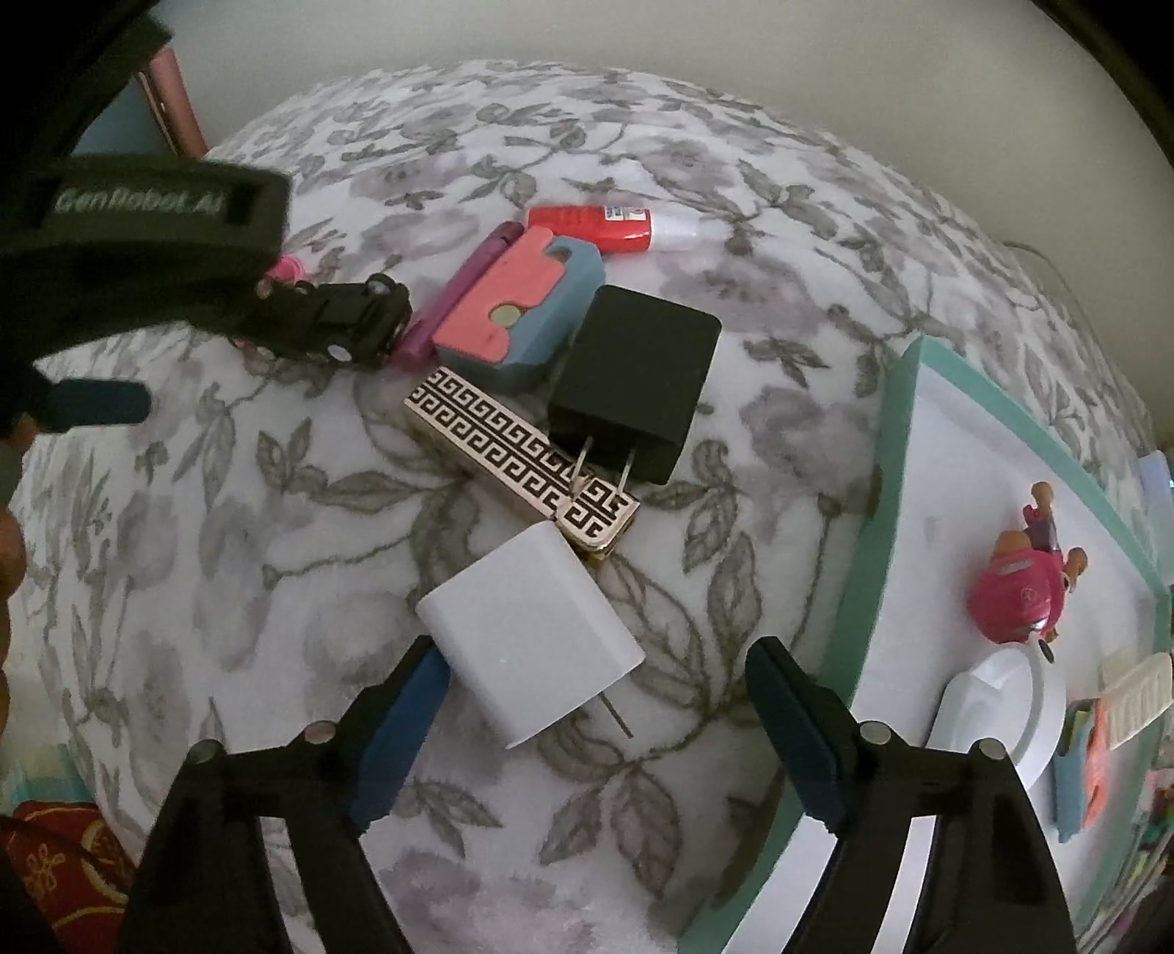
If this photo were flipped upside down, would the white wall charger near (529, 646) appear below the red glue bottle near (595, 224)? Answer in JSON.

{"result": "no"}

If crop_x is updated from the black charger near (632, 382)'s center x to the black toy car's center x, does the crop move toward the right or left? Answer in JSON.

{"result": "left"}

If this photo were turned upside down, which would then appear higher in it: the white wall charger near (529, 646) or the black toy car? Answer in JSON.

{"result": "the white wall charger"}

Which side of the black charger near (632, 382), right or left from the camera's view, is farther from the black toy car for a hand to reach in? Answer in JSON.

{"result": "right"}

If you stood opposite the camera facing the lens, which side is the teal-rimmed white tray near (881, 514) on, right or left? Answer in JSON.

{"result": "left"}

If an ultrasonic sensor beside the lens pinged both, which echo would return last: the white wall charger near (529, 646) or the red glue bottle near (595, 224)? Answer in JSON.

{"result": "the red glue bottle"}

